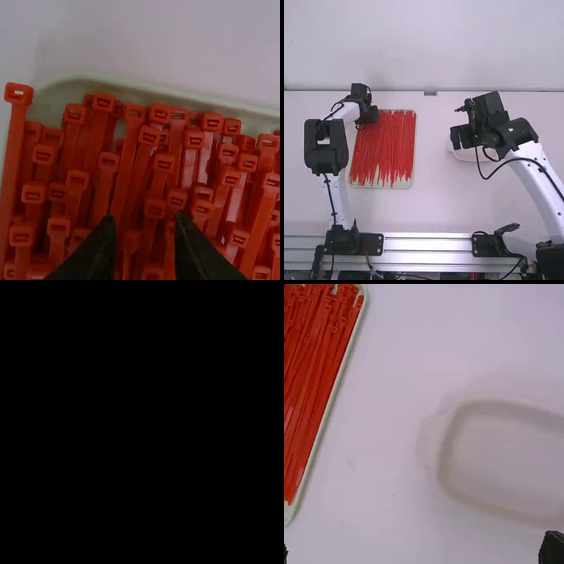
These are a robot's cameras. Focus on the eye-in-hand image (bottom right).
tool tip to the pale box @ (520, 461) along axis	22.8 cm
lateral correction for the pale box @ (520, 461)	Right
